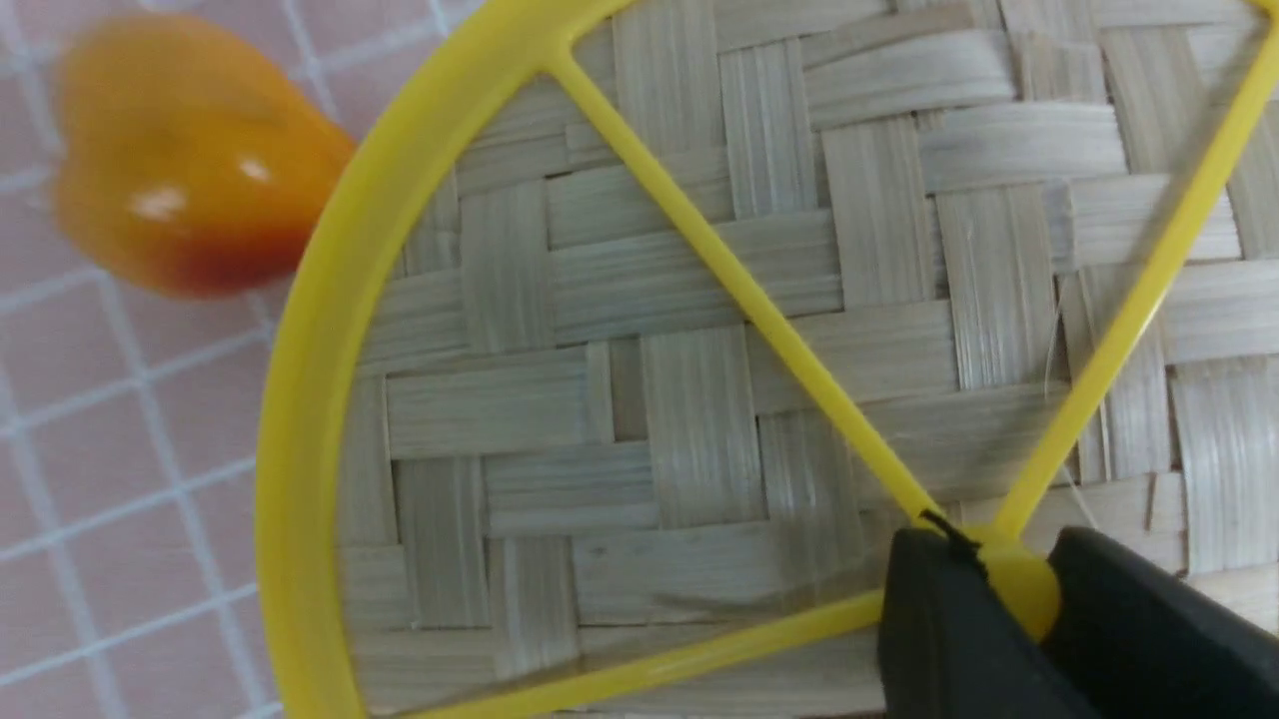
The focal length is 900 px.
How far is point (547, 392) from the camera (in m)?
0.14
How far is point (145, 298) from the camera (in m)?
0.32
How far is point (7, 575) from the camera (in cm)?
30.5
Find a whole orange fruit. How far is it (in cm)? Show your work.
Position in the image: (170, 160)
Endpoints: (121, 278), (239, 39)
Span in the image = sqrt((239 - 121)^2 + (278 - 39)^2) = 267 px
Real span ≈ 8.0 cm
Depth = focal length * real span / span in the image = 900 * 8.0 / 267 = 27.0 cm
